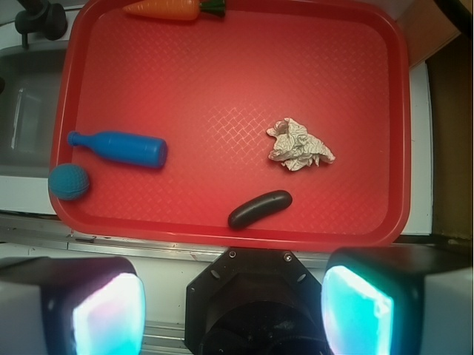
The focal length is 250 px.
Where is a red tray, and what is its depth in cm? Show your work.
Pixel: (223, 230)
Opposite edges: (55, 126), (410, 126)
Size in pixels = 410 − 55 = 355 px
Actual size ≈ 41.8 cm
Depth = focal length × actual size ÷ size in pixels = 250 × 41.8 ÷ 355 = 29.4 cm
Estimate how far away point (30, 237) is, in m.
0.283
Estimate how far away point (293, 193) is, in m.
0.281
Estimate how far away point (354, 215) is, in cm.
27.8
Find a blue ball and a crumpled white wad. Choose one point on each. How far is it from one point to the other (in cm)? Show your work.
Blue ball: at (69, 181), depth ≈ 25.5 cm
Crumpled white wad: at (300, 145), depth ≈ 26.6 cm
Gap across the image ≈ 25.2 cm
Depth gap = 26.6 − 25.5 = 1.1 cm
Total distance = √(gap across the image² + depth gap²) = √(25.2² + 1.1²) = 25.2 cm
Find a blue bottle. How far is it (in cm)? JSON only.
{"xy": [120, 148], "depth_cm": 25.6}
